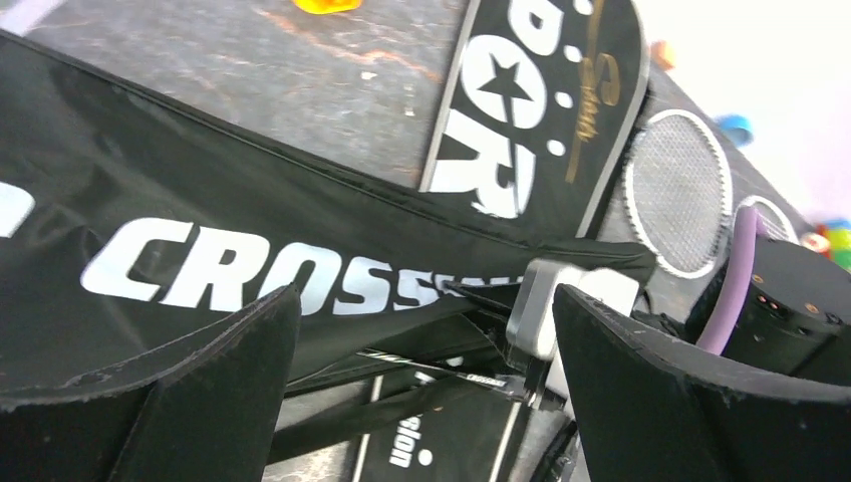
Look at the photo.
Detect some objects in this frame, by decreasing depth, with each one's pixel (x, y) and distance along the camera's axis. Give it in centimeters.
- blue plastic object: [738, 129], 64.0 cm
- orange plastic object: [662, 53], 59.2 cm
- badminton racket: [677, 194], 55.4 cm

